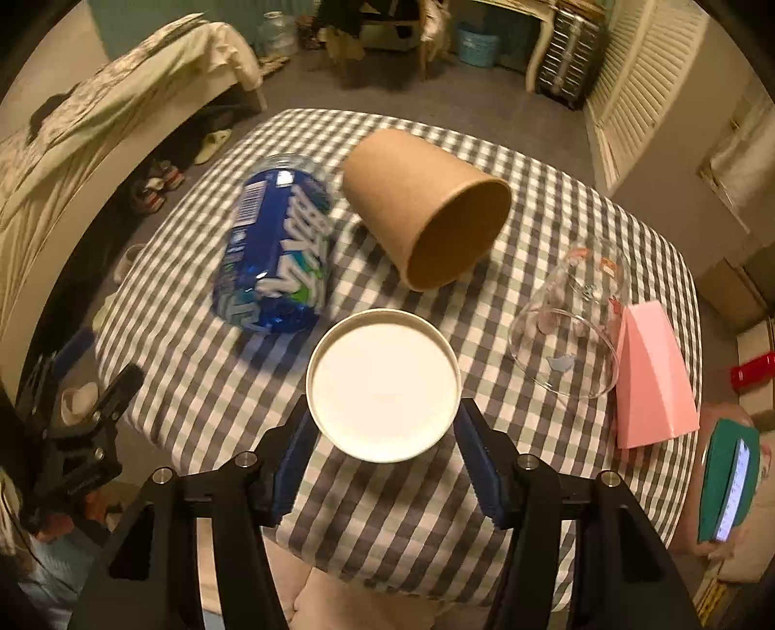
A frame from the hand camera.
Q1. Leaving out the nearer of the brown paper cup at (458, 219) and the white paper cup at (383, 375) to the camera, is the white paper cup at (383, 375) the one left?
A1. no

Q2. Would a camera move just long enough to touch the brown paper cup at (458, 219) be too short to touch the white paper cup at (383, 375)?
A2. no

